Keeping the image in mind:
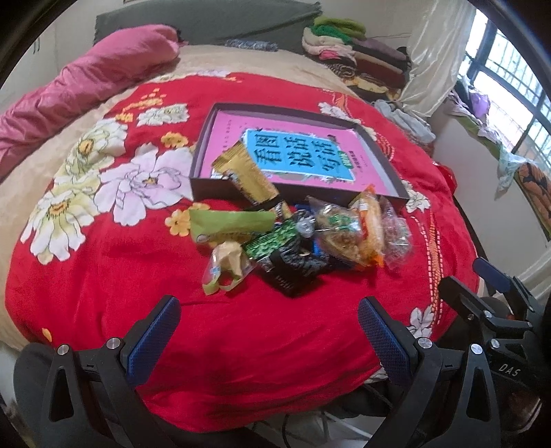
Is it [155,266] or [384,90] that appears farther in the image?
[384,90]

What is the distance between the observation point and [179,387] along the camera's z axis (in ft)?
0.462

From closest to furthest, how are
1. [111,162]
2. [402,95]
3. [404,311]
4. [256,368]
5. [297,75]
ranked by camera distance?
[256,368] → [404,311] → [111,162] → [297,75] → [402,95]

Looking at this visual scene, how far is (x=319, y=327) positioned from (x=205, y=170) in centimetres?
22.8

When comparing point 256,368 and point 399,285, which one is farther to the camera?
point 399,285

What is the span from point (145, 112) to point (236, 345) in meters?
0.423

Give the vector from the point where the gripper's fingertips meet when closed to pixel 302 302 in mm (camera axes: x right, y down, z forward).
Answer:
(30, 29, 67)

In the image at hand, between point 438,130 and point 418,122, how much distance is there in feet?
1.438

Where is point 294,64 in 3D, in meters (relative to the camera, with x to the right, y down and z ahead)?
(0.129, -0.967, 0.906)

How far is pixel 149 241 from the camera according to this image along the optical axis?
18.6 cm

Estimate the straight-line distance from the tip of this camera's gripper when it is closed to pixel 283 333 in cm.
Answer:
7.2

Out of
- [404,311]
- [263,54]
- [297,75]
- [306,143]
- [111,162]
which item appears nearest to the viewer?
[404,311]

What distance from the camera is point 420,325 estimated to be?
20.7cm

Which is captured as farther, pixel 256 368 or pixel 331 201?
pixel 331 201

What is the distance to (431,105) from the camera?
103.1 cm

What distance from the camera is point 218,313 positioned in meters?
0.174

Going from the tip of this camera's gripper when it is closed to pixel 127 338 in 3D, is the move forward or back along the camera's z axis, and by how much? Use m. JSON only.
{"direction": "back", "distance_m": 0.065}

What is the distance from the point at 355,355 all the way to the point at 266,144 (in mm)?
315

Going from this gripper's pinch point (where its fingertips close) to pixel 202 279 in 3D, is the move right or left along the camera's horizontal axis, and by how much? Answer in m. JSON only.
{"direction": "left", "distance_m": 0.063}

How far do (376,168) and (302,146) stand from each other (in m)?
0.140

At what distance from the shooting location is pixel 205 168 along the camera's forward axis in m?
0.262

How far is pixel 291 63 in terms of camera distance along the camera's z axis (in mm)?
907

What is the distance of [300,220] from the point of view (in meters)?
0.186

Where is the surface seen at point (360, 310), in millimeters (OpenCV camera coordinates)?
(50, 42, 108)

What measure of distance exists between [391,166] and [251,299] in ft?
1.012

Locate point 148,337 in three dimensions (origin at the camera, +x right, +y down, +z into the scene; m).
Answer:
(-0.052, 0.043, 0.072)

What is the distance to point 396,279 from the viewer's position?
0.224 metres
